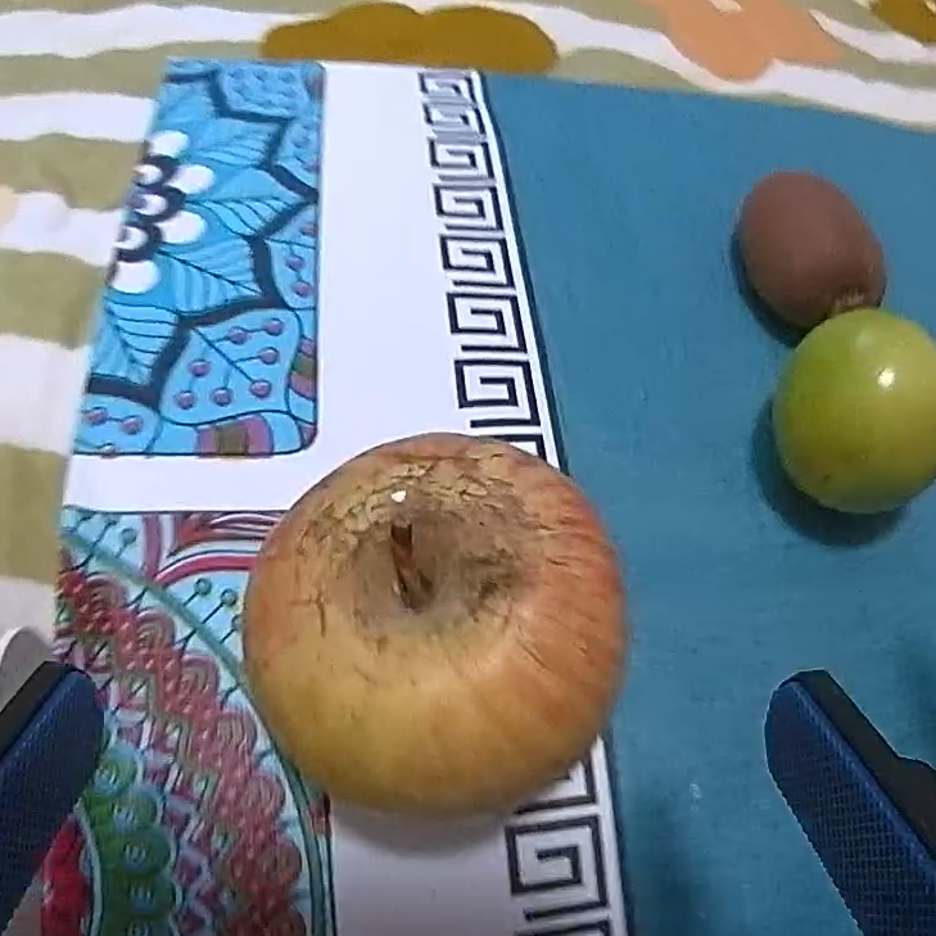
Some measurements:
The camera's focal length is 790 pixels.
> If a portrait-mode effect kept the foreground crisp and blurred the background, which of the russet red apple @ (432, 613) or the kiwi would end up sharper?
the russet red apple
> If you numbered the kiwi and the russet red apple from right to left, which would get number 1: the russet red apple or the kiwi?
the kiwi
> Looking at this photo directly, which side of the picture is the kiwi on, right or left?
right
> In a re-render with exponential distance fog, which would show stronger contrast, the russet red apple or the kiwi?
the russet red apple
